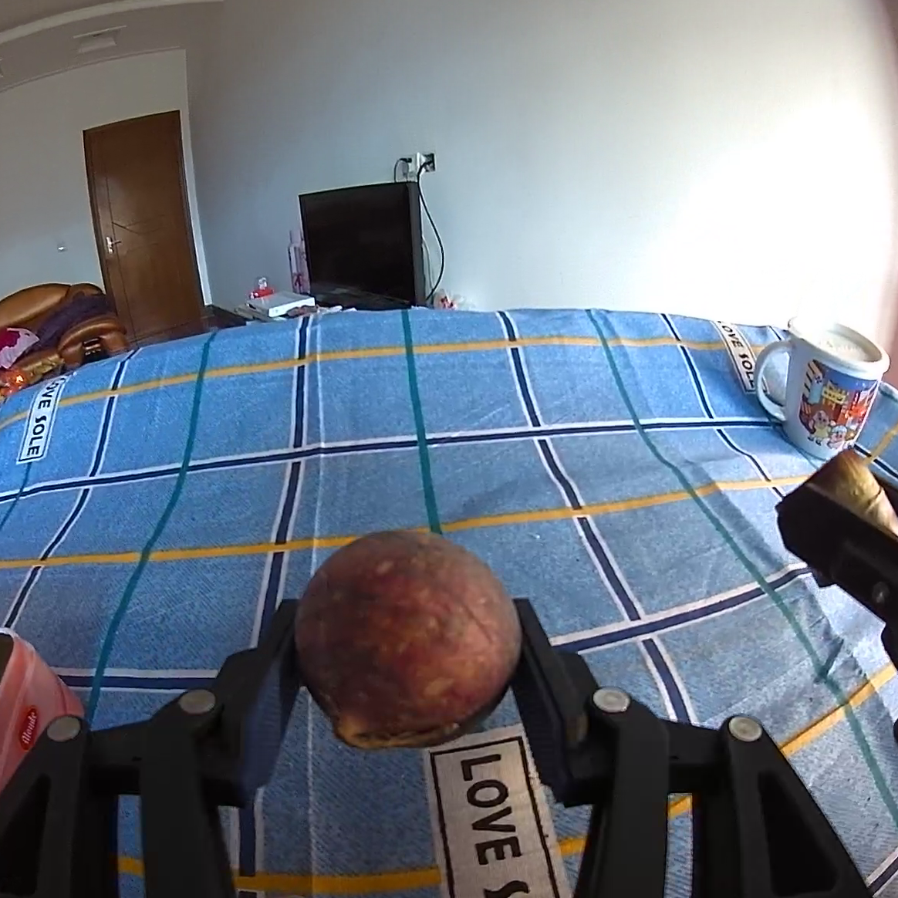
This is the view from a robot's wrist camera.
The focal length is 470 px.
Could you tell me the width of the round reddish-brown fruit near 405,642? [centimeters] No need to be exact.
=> The round reddish-brown fruit near 405,642: about 5 cm.
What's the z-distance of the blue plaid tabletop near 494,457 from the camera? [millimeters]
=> I'd estimate 284 mm.
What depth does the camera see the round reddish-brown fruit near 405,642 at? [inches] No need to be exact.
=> That's 3 in.
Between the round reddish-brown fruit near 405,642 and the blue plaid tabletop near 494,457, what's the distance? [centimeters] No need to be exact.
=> They're about 22 cm apart.
